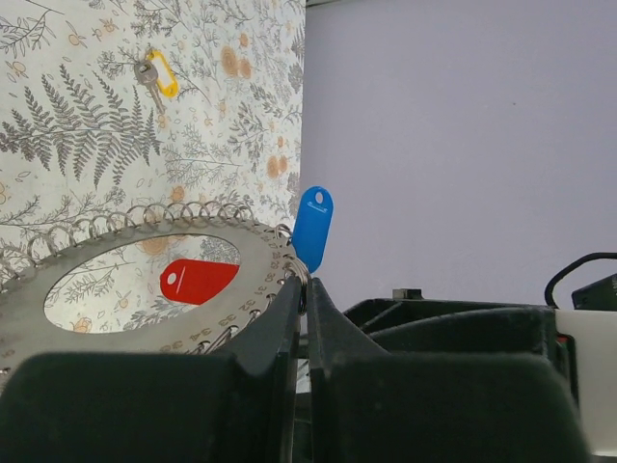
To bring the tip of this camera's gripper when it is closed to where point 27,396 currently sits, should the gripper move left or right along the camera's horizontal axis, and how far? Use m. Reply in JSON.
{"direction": "left", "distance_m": 0.021}

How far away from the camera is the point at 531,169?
0.659m

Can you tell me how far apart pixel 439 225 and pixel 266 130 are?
1.213 ft

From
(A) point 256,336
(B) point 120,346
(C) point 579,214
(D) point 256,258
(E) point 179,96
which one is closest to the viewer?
(A) point 256,336

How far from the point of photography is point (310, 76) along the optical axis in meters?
0.798

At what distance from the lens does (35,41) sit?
0.921ft

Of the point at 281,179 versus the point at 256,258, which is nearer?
the point at 256,258

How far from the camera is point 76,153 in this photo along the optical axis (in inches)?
12.38

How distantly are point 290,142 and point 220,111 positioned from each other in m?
0.218

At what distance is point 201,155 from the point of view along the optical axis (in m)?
0.464

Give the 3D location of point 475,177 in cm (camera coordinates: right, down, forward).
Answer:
(30.7, -11.1, 69.3)

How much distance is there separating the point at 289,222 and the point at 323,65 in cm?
35.1

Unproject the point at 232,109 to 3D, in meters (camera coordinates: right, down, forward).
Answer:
(-0.108, -0.177, 0.521)

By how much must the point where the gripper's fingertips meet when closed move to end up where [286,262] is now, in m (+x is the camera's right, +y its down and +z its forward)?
(-0.008, -0.006, 0.031)

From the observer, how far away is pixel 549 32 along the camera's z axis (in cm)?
64.0

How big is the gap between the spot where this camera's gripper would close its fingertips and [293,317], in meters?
0.047

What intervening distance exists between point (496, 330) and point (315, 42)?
0.782 metres

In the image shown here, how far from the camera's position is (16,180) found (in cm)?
27.3

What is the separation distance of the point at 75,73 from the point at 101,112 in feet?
0.115

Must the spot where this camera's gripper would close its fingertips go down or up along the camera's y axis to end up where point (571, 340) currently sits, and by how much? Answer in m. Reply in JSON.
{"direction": "down", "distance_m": 0.028}

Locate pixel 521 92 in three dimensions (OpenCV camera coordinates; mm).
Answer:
(374, -257, 660)

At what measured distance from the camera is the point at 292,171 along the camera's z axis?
0.707 m

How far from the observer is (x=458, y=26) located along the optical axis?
692 millimetres

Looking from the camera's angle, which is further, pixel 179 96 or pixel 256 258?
pixel 179 96

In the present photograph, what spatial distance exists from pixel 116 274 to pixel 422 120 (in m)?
0.604

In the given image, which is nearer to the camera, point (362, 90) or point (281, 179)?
point (281, 179)

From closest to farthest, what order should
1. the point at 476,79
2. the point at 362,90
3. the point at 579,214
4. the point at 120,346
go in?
the point at 120,346
the point at 579,214
the point at 476,79
the point at 362,90
